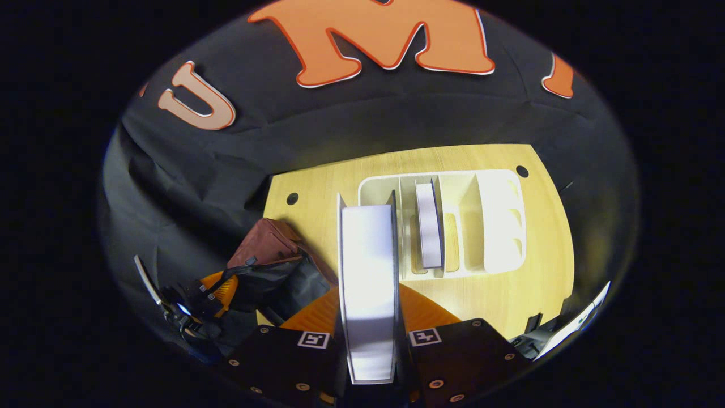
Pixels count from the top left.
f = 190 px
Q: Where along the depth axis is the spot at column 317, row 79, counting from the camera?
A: I'd estimate 25.0 centimeters.
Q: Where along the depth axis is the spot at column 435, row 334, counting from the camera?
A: I'd estimate 6.1 centimeters.
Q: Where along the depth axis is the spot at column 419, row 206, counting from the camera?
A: I'd estimate 28.7 centimeters.
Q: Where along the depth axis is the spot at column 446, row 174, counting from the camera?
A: I'd estimate 34.6 centimeters.
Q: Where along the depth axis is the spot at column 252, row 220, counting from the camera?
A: I'd estimate 71.3 centimeters.
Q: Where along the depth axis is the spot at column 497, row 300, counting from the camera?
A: I'd estimate 34.2 centimeters.
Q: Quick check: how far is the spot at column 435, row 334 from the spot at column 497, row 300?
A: My estimate is 49.0 centimeters.
